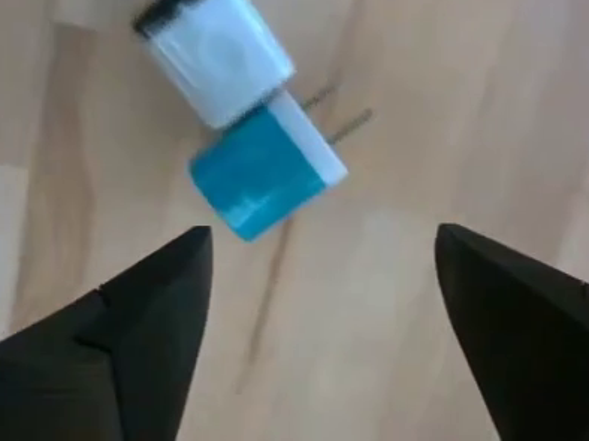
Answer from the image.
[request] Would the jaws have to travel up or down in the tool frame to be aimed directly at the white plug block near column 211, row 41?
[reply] up
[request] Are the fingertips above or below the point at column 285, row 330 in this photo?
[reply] above
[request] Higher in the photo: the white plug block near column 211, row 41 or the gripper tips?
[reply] the white plug block near column 211, row 41
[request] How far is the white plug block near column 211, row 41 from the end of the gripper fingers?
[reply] 6.1cm
